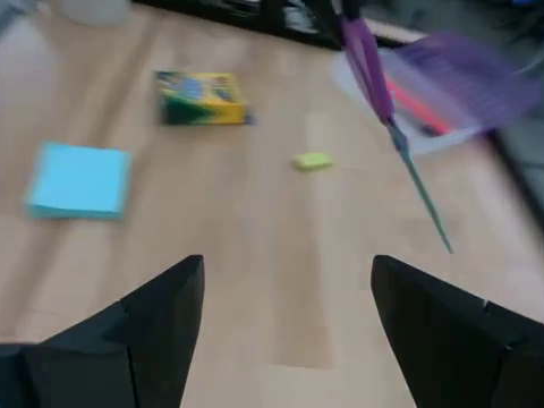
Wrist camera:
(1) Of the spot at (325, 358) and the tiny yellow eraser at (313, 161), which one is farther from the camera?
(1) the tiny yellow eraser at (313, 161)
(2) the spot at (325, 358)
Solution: 1
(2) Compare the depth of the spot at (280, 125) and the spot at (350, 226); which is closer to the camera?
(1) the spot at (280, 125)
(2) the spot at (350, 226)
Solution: 2
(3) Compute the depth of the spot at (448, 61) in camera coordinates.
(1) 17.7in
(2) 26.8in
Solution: 2
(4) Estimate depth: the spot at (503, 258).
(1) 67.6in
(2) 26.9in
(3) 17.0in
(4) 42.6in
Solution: 3
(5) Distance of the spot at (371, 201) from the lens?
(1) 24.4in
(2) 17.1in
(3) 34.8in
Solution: 2
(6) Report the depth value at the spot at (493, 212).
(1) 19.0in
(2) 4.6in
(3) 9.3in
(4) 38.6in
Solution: 1
